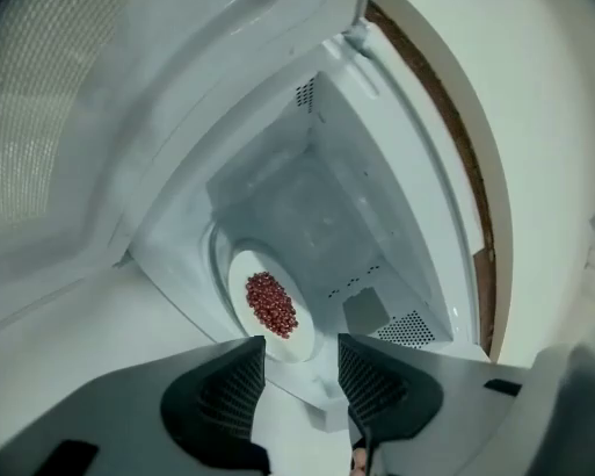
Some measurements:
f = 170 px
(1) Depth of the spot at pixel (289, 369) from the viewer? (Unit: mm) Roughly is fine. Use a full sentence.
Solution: The spot at pixel (289, 369) is at a depth of 184 millimetres.
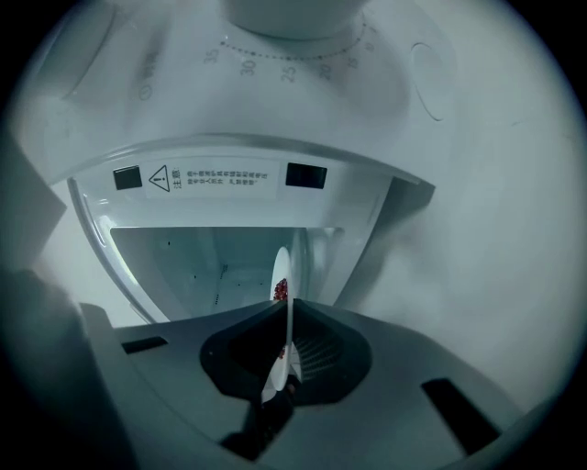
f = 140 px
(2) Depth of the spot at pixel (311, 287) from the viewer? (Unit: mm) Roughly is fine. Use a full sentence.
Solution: The spot at pixel (311, 287) is at a depth of 158 millimetres.
